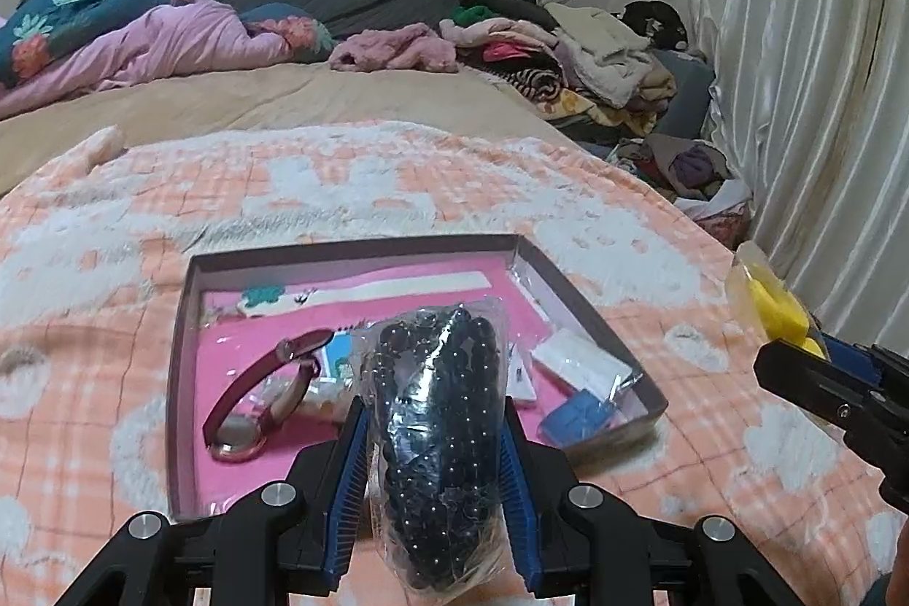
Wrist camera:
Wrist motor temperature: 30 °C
Planning a pinch grasp on the slippery bead bag near (438, 445): how wide is it in m? Answer in JSON.
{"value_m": 0.030}
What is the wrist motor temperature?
The wrist motor temperature is 30 °C.
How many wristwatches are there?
There is one wristwatch.
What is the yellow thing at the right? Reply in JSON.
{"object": "yellow item in clear plastic wrapping"}
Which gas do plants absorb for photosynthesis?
Plants absorb carbon dioxide for photosynthesis.
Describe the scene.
A black and blue gripper holds a clear plastic bag of dark beads above a bed with an orange and white blanket. Behind the bag is a shallow box with a pink bottom holding a watch and small packaged items. Clothes and bedding are piled at the back, beside a pale curtain.
